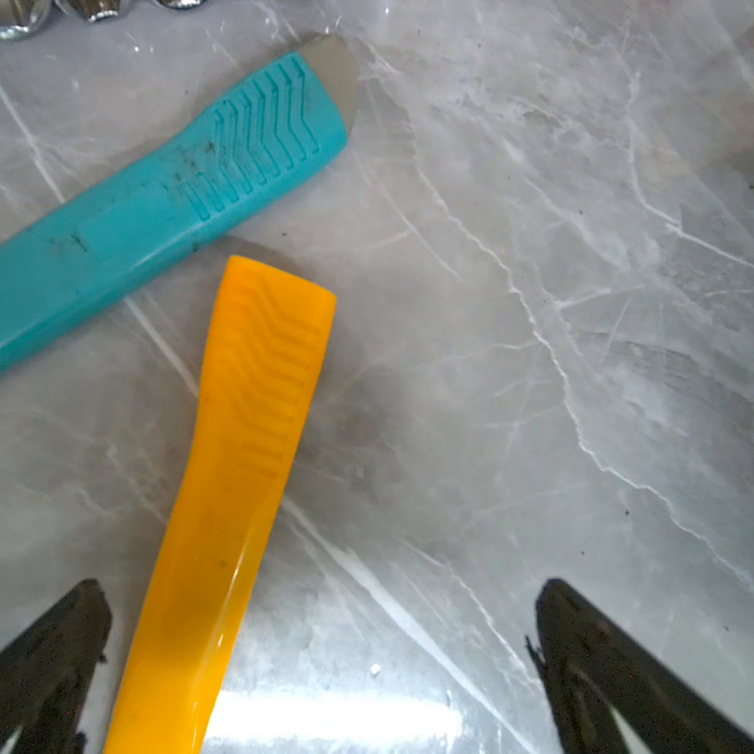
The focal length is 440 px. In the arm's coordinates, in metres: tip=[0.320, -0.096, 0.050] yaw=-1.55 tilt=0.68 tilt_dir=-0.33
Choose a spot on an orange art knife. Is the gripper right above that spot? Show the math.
Orange art knife: pixel (238, 448)
Spot straight below the gripper: (285, 560)
Gap right in the picture ≈ -0.015 m
Gap up in the picture ≈ 0.032 m
Picture right, in the arm's axes = (cos(yaw), sin(yaw)) = (cos(-1.55), sin(-1.55)) = (0.021, -1.000)
Picture up, in the arm's axes = (-sin(yaw), cos(yaw)) = (1.000, 0.021)
Move = gap right × picture right + gap up × picture up = -0.015 × (0.021, -1.000) + 0.032 × (1.000, 0.021) = (0.032, 0.016) m
Goal = tip + move = (0.320, -0.096) + (0.032, 0.016) = (0.352, -0.080) m
Length of the move = √(0.032² + 0.016²) = 0.036 m
Lined up (within 0.02 m)? 0.036 ≥ 0.02, so no
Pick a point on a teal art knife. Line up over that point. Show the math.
Teal art knife: pixel (104, 245)
Spot straight below the gripper: (285, 560)
Gap right in the picture ≈ -0.052 m
Gap up in the picture ≈ 0.083 m
Picture right, in the arm's axes = (cos(yaw), sin(yaw)) = (cos(-1.55), sin(-1.55)) = (0.021, -1.000)
Picture up, in the arm's axes = (-sin(yaw), cos(yaw)) = (1.000, 0.021)
Move = gap right × picture right + gap up × picture up = -0.052 × (0.021, -1.000) + 0.083 × (1.000, 0.021) = (0.082, 0.054) m
Goal = tip + move = (0.320, -0.096) + (0.082, 0.054) = (0.402, -0.042) m
Length of the move = √(0.082² + 0.054²) = 0.098 m
Already lined up (within 0.02 m)? 0.098 ≥ 0.02, so no
